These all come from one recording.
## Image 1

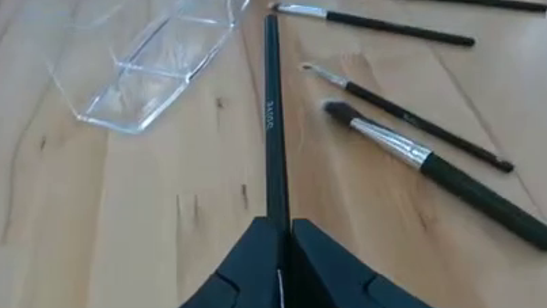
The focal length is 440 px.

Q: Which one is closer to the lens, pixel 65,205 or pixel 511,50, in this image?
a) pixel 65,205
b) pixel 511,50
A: a) pixel 65,205
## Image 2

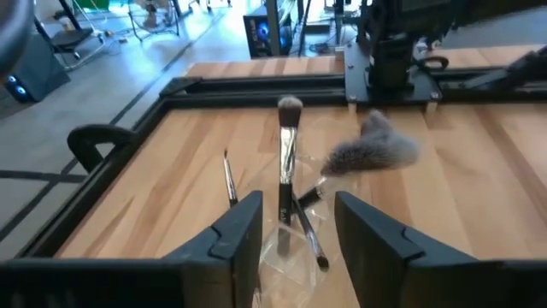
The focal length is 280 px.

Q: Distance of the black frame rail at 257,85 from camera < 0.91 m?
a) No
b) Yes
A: b) Yes
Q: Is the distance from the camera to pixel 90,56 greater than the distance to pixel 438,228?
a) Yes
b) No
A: a) Yes
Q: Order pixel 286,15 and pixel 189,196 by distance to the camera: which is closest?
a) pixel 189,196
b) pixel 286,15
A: a) pixel 189,196
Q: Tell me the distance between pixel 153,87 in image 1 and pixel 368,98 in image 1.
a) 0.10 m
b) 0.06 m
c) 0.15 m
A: c) 0.15 m
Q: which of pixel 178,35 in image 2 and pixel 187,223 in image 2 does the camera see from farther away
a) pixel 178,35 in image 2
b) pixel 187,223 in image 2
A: a) pixel 178,35 in image 2
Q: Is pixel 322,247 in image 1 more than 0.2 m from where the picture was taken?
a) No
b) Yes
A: a) No
